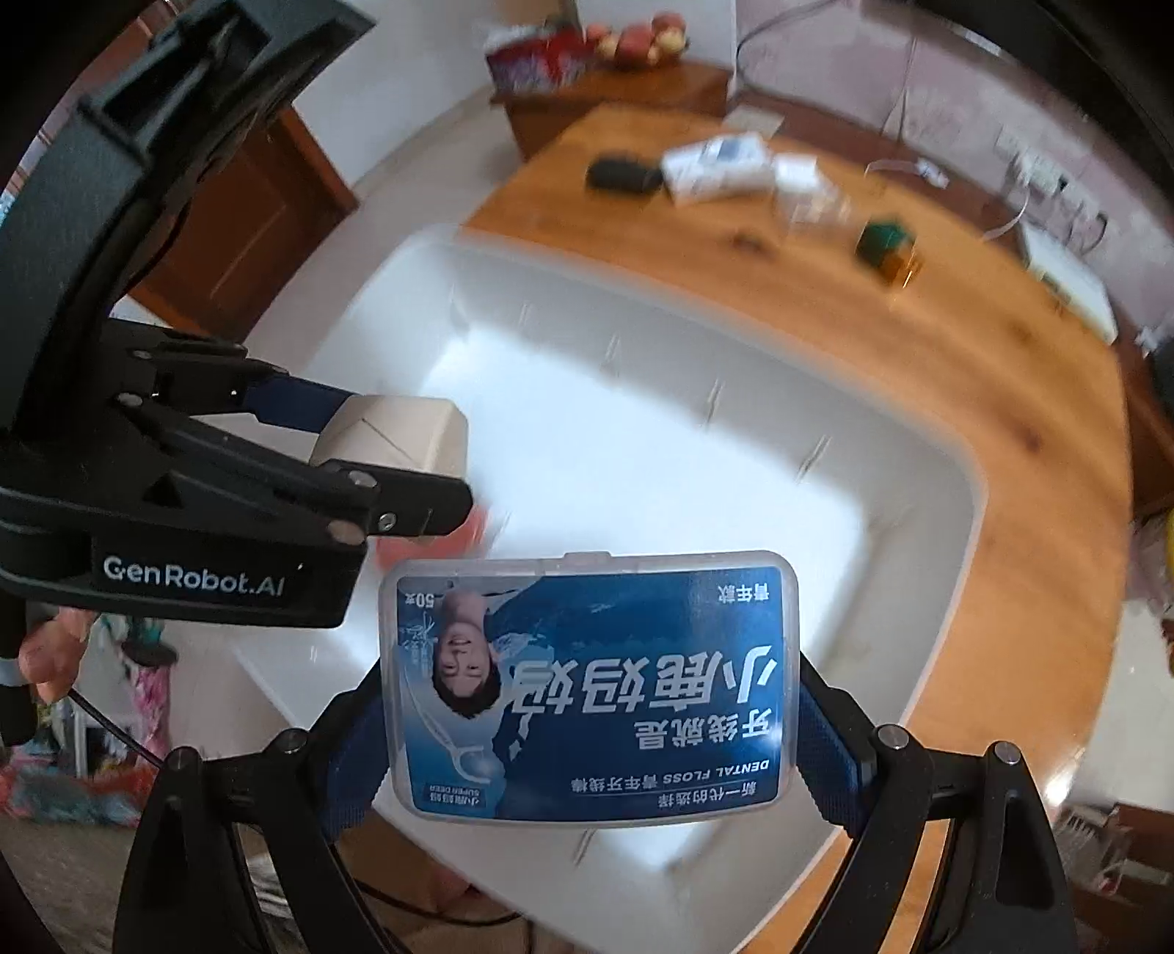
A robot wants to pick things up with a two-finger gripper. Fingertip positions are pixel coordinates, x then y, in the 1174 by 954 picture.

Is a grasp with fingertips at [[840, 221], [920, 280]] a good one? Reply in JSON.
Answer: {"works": false, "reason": "blocked"}

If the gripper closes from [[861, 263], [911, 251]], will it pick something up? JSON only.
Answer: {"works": true}

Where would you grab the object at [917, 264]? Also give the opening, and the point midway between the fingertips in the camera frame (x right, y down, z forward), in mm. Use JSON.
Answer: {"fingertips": [[842, 246], [928, 268]], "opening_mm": 78, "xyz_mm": [216, -193, 240]}

